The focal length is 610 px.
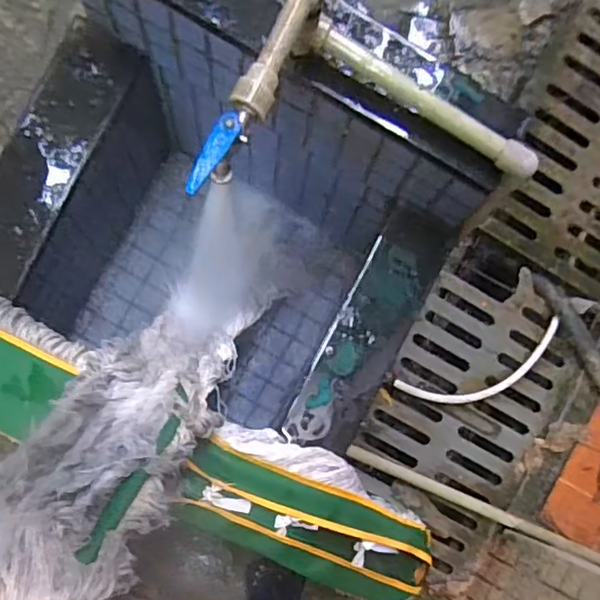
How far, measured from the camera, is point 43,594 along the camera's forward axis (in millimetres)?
471

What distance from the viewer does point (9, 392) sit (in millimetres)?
852

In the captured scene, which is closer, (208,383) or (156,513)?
(156,513)

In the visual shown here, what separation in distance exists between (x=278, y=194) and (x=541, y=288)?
0.582m

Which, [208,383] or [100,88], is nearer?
[208,383]

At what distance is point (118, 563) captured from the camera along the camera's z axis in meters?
0.540

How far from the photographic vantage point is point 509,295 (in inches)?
52.58

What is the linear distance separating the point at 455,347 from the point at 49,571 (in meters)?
0.995

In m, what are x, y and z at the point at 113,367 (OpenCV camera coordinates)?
(-0.250, 0.100, 0.816)

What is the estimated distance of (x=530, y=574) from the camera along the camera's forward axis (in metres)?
1.020

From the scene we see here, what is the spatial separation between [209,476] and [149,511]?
258 millimetres

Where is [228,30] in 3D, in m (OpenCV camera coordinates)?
(-0.088, -0.303, 0.855)

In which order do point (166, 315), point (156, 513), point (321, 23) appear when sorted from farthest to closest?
1. point (166, 315)
2. point (321, 23)
3. point (156, 513)

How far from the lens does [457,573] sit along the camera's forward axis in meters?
1.208

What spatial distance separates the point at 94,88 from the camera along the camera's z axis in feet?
3.376

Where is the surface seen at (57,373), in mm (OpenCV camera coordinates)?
(-333, 109, 830)

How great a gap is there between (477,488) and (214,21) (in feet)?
3.119

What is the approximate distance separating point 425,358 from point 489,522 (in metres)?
0.373

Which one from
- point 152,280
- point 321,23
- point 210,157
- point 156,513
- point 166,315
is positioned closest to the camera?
point 156,513

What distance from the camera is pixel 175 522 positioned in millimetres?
1107

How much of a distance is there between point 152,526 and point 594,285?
43.19 inches

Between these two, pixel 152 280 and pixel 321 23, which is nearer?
pixel 321 23

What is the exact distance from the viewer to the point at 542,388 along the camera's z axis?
4.231 ft
